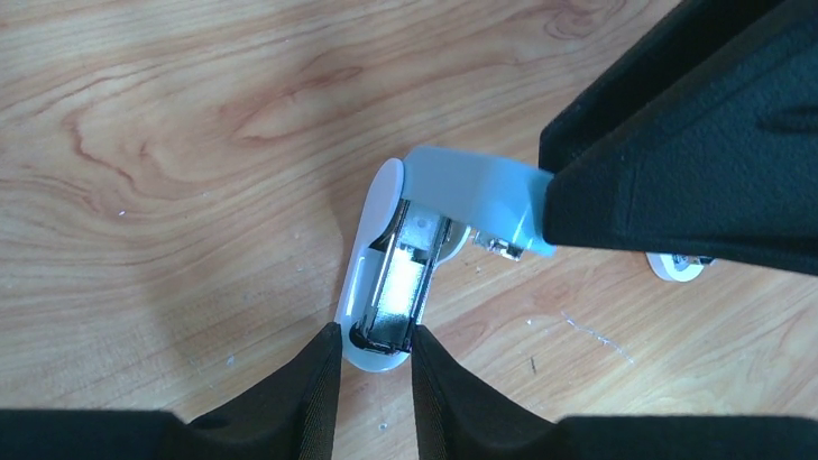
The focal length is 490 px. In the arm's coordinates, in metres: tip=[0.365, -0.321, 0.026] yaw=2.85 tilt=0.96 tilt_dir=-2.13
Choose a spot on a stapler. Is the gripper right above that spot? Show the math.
Stapler: at (386, 282)
Going straight down, the gripper lands at: (374, 334)
Error right in the picture ≈ 0.000 m
Error up in the picture ≈ 0.016 m
Picture right, in the arm's axes = (cos(yaw), sin(yaw)) = (cos(2.85), sin(2.85)) = (-0.958, 0.287)
Picture up, in the arm's axes = (-sin(yaw), cos(yaw)) = (-0.287, -0.958)
Move = error right × picture right + error up × picture up = 0.000 × (-0.958, 0.287) + 0.016 × (-0.287, -0.958) = (-0.005, -0.015) m
New position = tip + move = (0.365, -0.321) + (-0.005, -0.015) = (0.360, -0.336) m
Distance to move = √((-0.005)² + (-0.015)²) = 0.016 m
Lined up (within 0.02 m)? 0.016 < 0.02, so yes
